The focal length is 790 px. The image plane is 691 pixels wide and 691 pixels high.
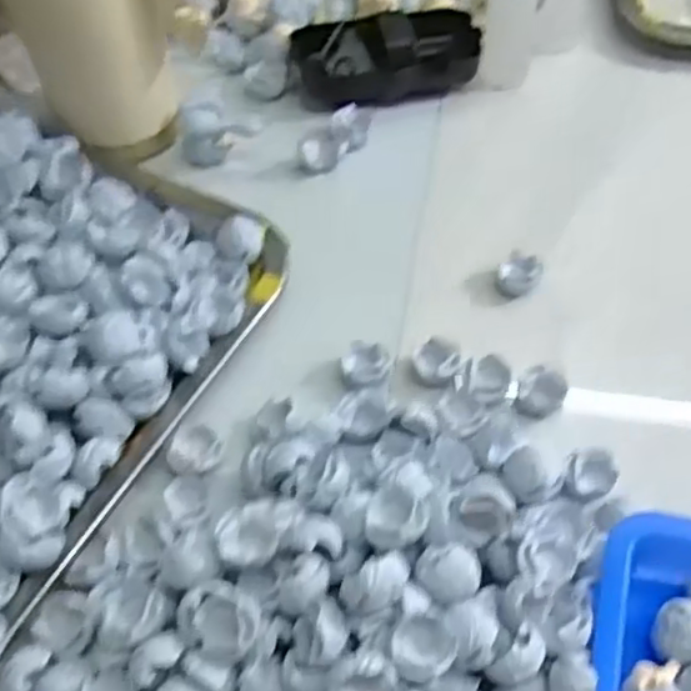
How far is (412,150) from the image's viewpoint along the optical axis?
0.481 metres

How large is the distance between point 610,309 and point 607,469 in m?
0.110

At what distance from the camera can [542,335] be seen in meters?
0.400

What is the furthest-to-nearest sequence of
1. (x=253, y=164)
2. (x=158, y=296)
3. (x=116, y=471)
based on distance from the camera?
(x=253, y=164)
(x=158, y=296)
(x=116, y=471)

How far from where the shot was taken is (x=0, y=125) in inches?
18.06

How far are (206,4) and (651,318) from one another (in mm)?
340

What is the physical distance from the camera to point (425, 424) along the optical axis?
352mm

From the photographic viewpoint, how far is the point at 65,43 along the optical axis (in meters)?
0.447

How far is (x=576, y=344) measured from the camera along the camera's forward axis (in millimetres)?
402

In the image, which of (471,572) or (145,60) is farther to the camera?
(145,60)

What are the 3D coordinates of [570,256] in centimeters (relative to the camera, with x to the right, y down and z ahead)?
(12.3, -4.4, 43.7)

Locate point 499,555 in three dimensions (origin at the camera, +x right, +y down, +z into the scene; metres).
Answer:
(0.060, 0.082, 0.293)

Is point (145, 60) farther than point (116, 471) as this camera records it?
Yes

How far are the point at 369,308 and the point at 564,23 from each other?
9.30 inches

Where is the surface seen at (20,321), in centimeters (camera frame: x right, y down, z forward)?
(-14.0, -0.6, 36.3)

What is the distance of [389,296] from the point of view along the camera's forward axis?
426 millimetres

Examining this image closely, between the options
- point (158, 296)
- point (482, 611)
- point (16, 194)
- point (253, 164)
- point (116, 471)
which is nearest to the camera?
point (482, 611)

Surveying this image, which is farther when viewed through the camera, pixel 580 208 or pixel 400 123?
pixel 400 123

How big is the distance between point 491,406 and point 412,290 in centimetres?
8.9

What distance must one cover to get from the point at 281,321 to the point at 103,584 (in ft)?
0.521

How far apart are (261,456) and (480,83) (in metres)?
0.298

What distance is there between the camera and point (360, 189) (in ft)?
1.543

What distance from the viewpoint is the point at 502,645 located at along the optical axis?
0.873 feet
